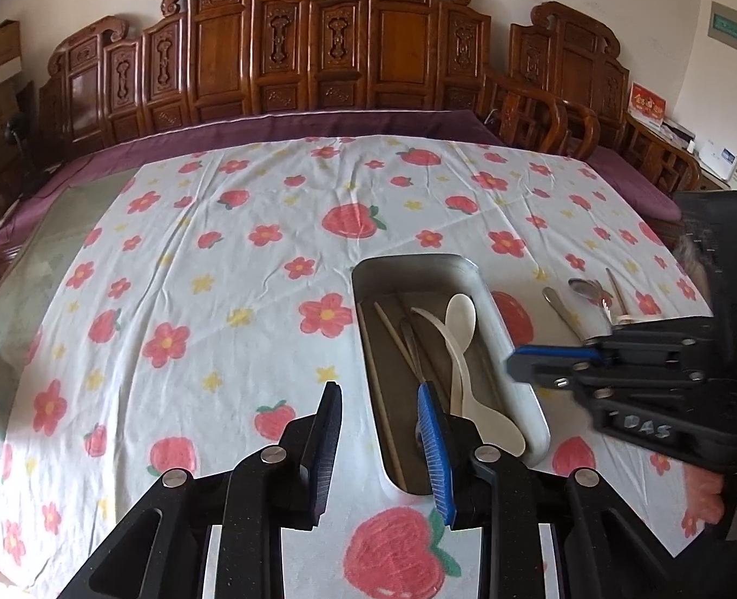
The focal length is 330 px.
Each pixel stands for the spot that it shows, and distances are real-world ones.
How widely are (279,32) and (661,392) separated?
1.39m

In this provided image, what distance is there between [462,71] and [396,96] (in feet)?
0.96

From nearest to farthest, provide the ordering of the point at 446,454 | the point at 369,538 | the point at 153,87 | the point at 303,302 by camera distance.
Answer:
the point at 446,454
the point at 369,538
the point at 303,302
the point at 153,87

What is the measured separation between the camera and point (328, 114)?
1.04 metres

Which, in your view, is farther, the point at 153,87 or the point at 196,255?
the point at 153,87

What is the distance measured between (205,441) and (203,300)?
159mm

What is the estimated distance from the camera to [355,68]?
102.8cm

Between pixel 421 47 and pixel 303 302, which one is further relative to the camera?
pixel 421 47

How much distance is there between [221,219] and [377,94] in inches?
38.21

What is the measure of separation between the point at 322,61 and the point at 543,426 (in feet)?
4.25

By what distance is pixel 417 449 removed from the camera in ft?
0.79

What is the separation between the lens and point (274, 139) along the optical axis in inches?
35.03

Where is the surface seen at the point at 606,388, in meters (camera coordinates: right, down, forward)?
(0.108, 0.040, 0.119)

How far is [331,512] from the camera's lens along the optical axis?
0.21m

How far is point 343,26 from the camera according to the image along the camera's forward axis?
0.92 m

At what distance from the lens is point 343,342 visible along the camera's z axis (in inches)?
12.09

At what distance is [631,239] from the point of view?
0.47 m

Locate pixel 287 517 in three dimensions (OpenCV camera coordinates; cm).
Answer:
(-2.0, 5.2, 6.6)

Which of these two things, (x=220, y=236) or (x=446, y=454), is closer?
(x=446, y=454)

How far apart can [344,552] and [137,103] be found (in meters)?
1.58

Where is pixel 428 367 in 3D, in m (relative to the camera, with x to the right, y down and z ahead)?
(0.054, 0.061, 0.292)

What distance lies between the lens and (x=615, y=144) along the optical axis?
118.6cm

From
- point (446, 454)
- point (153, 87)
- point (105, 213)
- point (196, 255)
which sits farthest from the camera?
point (153, 87)
